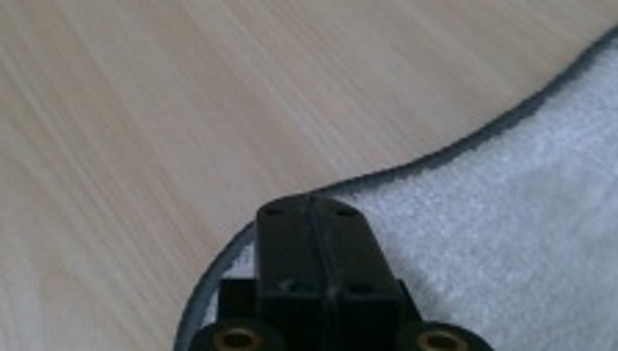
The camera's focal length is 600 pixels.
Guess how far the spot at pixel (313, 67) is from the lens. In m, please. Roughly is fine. 0.16 meters
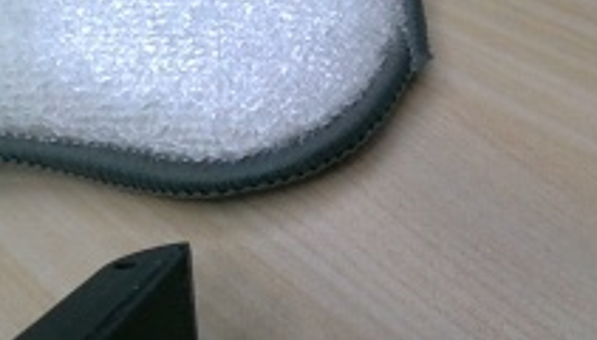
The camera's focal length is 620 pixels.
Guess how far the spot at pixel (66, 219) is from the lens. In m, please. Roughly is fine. 0.12 meters
